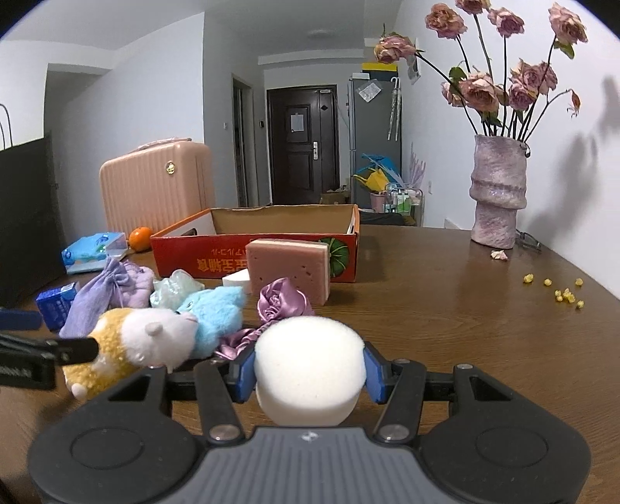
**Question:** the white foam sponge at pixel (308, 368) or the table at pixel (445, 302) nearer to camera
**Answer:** white foam sponge

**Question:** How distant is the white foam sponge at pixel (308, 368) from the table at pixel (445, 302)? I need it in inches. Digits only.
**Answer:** 11.2

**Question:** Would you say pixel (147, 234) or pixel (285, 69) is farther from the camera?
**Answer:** pixel (285, 69)

